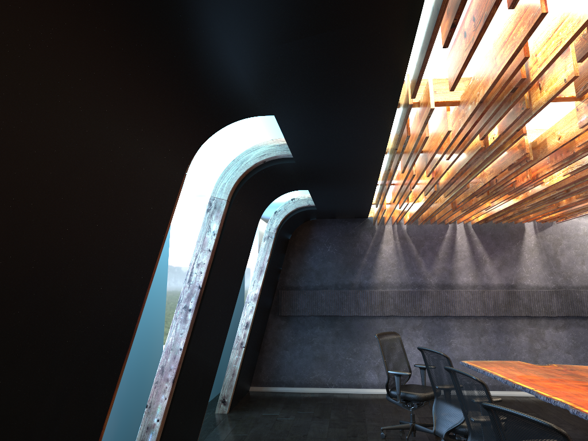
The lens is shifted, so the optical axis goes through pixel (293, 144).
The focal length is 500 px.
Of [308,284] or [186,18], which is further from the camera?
[308,284]

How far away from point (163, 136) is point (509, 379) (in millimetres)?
4852

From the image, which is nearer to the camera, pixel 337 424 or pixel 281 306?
pixel 337 424

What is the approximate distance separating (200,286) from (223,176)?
1.07 meters

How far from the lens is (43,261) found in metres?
2.22

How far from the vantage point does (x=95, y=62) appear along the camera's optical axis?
7.24ft

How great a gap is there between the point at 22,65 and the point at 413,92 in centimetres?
200

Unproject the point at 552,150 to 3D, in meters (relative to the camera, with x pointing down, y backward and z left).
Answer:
(0.05, -4.21, -2.16)

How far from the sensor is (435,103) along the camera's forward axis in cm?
358

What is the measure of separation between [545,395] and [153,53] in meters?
4.81

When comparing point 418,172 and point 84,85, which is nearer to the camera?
point 84,85

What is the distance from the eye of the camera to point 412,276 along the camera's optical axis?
30.4 feet

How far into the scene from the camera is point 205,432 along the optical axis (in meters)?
6.52

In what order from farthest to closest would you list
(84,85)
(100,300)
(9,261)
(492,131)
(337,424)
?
(337,424) > (492,131) > (100,300) > (84,85) > (9,261)

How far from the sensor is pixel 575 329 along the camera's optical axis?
875cm

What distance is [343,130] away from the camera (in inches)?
158

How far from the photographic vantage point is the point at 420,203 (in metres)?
7.13

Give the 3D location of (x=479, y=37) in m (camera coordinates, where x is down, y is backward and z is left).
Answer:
(-0.48, -2.25, -0.83)

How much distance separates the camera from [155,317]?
20.0 ft

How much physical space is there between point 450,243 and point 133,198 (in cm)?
764

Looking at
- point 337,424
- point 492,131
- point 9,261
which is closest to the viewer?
point 9,261

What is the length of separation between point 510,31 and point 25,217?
2.33m

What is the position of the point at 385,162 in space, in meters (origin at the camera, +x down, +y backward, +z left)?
(0.18, -5.14, -0.93)
